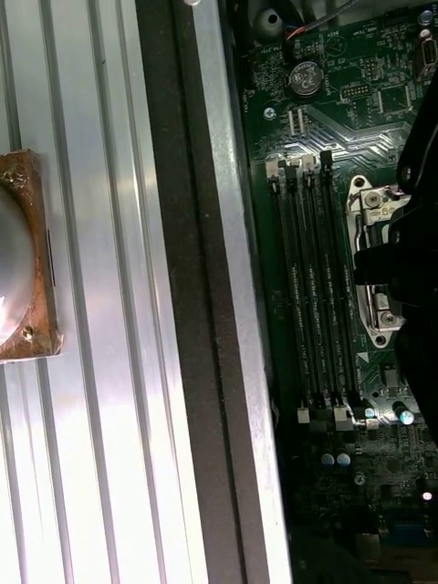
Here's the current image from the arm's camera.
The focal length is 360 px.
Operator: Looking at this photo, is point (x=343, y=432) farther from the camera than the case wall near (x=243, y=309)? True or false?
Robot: True.
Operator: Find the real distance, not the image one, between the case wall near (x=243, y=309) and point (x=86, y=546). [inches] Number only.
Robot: 11.8
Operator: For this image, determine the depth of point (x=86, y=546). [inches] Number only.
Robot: 10.9
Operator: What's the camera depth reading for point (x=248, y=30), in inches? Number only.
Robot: 8.9
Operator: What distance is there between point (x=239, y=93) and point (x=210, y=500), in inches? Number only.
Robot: 8.8
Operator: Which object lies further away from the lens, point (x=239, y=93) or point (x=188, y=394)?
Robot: point (x=239, y=93)
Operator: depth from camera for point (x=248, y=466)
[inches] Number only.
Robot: 3.1
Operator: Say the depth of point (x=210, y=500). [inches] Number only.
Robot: 3.1
